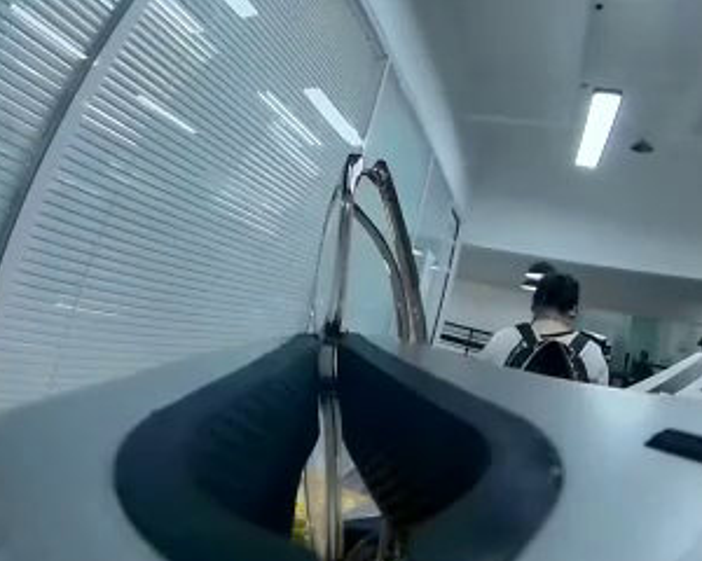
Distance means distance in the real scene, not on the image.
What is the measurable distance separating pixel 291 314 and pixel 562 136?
11.490ft

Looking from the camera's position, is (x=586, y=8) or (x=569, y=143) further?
(x=569, y=143)

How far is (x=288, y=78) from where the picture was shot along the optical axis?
3.117 ft

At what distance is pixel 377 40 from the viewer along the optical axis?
1.33 meters

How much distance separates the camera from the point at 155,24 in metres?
0.54

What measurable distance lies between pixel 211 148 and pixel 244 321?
0.56m

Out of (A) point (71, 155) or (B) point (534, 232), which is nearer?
(A) point (71, 155)

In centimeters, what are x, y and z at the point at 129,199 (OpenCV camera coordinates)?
(-47.1, -14.8, 66.0)

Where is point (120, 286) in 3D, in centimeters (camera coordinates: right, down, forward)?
(-50.3, 3.9, 71.0)

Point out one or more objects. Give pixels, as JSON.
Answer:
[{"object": "glasses", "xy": [401, 248]}]

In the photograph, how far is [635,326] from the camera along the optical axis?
5097 millimetres

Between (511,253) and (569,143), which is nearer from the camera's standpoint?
(569,143)

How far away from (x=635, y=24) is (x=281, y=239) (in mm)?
3160

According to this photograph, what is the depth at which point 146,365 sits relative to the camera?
0.84m

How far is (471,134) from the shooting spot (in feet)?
11.41

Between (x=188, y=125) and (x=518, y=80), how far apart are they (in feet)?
10.18

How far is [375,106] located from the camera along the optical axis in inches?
57.56

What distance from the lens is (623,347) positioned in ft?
17.10
